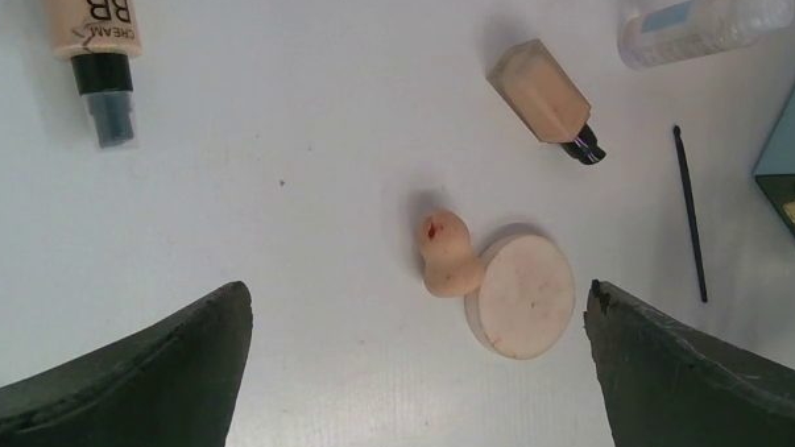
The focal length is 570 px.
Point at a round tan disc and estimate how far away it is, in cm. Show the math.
Location: (520, 306)
Endpoints: (500, 354), (544, 238)
Span in the image = √((544 - 500)² + (354 - 238)²) = 124 px
True span ≈ 8.7 cm
Depth = focal length · true span / span in the image = 570 · 8.7 / 124 = 40.0 cm
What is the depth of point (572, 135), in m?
0.386
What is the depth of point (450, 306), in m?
0.380
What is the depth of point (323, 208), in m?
0.332
